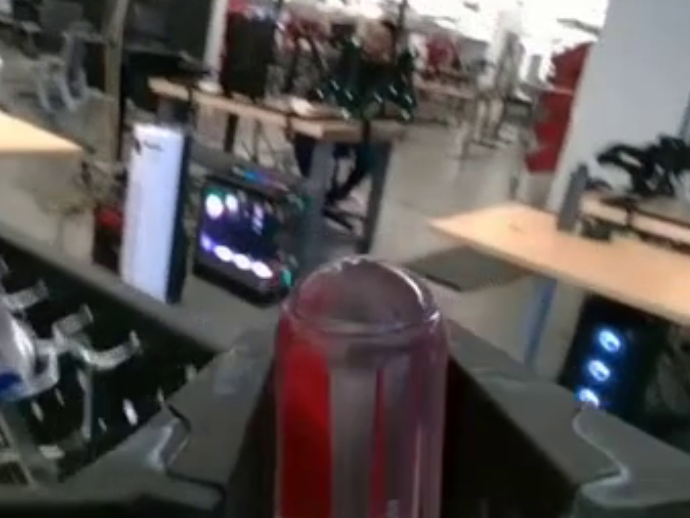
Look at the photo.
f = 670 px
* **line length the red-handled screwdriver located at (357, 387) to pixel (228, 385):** 1.6 centimeters.
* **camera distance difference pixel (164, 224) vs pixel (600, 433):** 172.4 centimeters.
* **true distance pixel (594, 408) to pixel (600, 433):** 0.6 centimeters.
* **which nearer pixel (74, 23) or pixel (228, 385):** Pixel (228, 385).
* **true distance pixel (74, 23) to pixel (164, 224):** 302.6 centimeters.
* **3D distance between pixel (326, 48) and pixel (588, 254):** 179.3 centimeters.
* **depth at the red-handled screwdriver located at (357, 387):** 8.1 centimeters.
